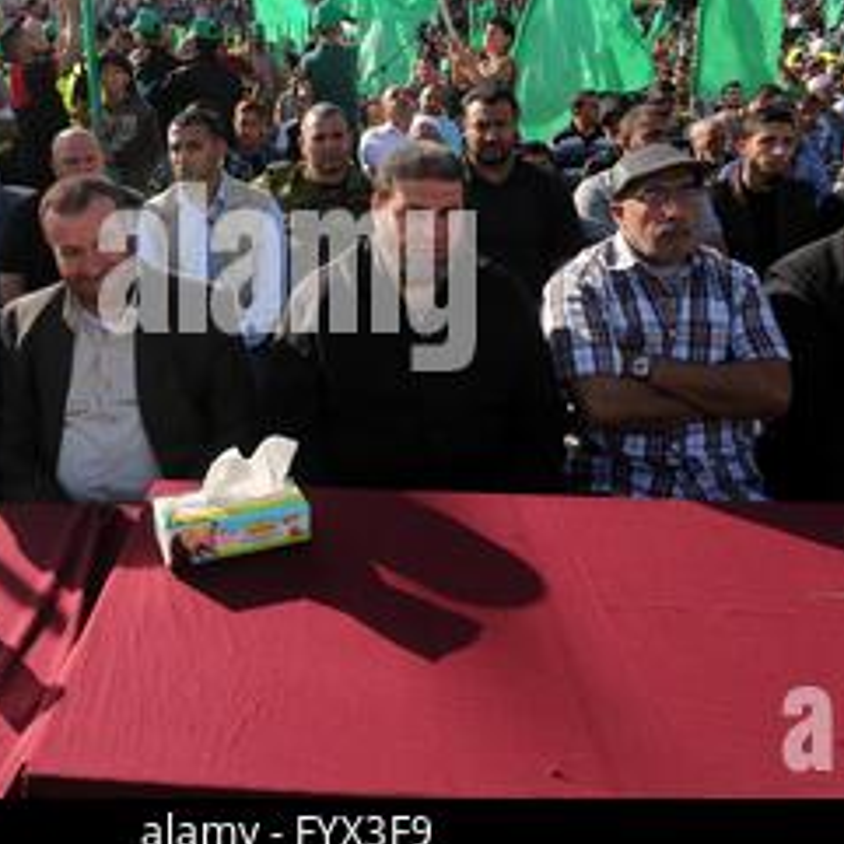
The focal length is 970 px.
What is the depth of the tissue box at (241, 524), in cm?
198.3
